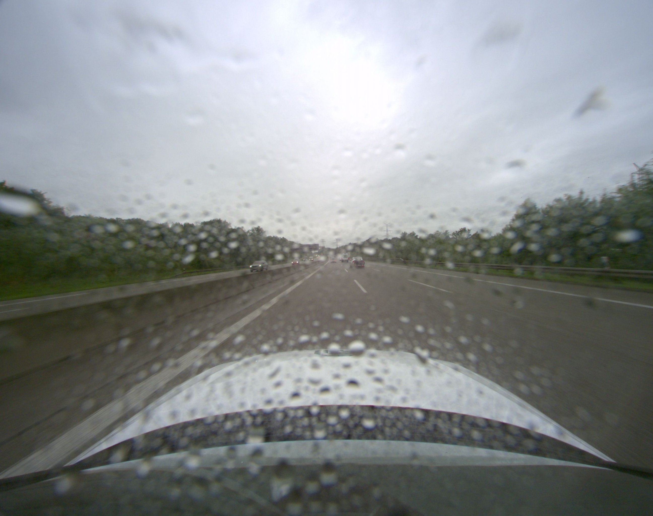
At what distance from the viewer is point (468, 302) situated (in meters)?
7.95

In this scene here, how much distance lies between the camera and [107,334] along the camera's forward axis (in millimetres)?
4693

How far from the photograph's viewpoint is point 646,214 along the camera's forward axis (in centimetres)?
1402

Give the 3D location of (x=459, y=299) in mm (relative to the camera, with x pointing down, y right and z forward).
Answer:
(1475, 4429, 8455)

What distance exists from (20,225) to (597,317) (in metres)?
45.2

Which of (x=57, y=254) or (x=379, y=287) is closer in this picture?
(x=379, y=287)

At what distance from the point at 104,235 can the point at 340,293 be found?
44.7 meters

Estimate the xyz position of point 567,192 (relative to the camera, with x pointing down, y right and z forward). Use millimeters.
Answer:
(-4736, 17787, 18372)

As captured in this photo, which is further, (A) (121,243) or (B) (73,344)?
(A) (121,243)

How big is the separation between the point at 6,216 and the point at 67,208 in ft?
40.8

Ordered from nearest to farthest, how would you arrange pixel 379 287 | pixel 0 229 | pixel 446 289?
1. pixel 446 289
2. pixel 379 287
3. pixel 0 229

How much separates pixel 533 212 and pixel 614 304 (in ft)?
61.8

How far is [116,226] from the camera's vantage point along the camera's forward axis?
39.8m

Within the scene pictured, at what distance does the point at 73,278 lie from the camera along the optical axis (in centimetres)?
2496

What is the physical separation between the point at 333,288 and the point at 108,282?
29.4 m

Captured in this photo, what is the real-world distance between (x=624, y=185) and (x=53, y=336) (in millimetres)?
25611

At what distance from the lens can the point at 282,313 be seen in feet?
22.4

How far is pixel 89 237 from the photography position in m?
32.0

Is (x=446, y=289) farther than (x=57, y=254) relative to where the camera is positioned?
No

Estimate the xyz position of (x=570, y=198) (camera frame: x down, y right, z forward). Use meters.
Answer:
(-4.22, 17.75, 18.09)

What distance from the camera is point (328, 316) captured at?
6.41 metres

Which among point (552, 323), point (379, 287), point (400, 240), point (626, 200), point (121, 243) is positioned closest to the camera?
point (552, 323)

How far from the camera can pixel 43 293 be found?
18768mm
